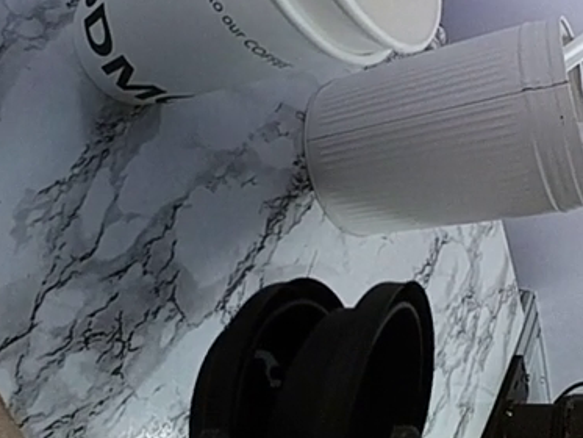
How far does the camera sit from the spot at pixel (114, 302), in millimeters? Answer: 202 mm
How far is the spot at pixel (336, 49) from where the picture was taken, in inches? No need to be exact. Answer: 6 in
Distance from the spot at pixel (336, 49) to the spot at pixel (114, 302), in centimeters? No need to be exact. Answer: 13 cm
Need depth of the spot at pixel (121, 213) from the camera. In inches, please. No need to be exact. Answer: 8 in
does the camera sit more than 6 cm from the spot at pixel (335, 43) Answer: yes
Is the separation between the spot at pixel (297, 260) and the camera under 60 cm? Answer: yes
